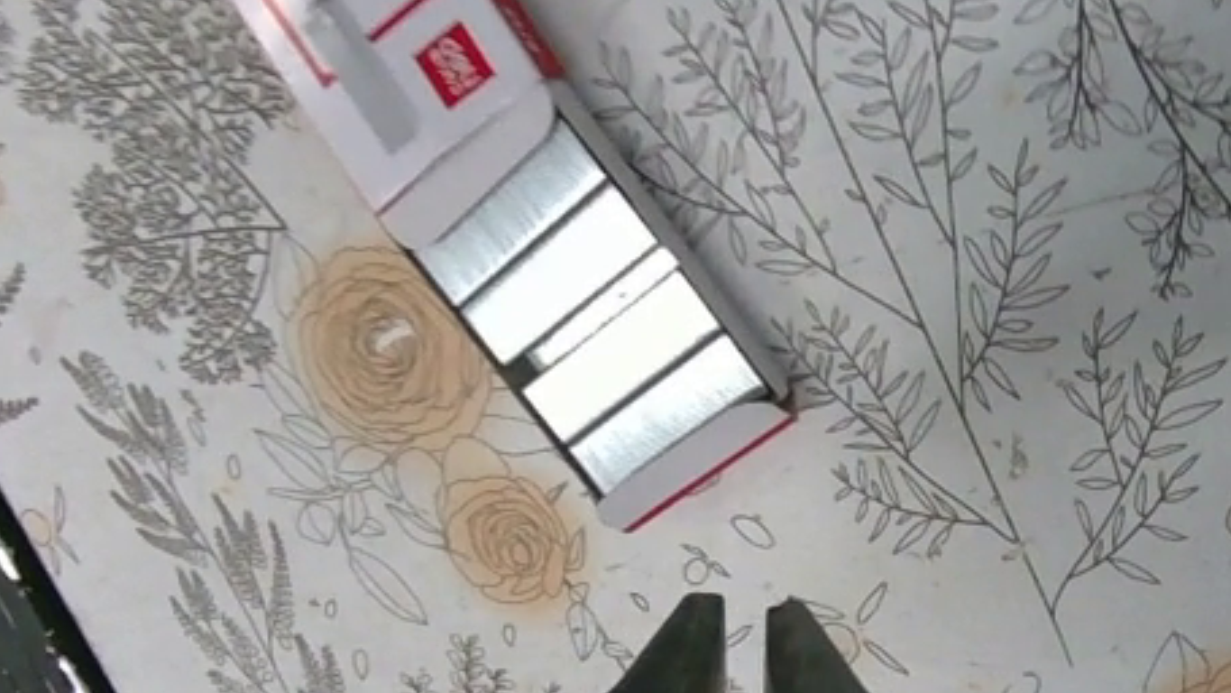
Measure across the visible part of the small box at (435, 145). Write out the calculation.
True size: about 4.0 cm
Edges: (363, 196), (556, 61)
Size in pixels = sqrt((556 - 363)^2 + (196 - 61)^2) = 236 px
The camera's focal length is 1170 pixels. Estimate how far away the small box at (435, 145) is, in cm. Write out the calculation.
Depth = focal length * true size / size in pixels = 1170 * 4.0 / 236 = 19.8 cm
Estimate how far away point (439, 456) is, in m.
0.22
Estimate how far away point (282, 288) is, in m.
0.22
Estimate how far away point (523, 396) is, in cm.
20.1
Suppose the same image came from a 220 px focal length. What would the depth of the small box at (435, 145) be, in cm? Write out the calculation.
Depth = focal length * true size / size in pixels = 220 * 4.0 / 236 = 3.7 cm
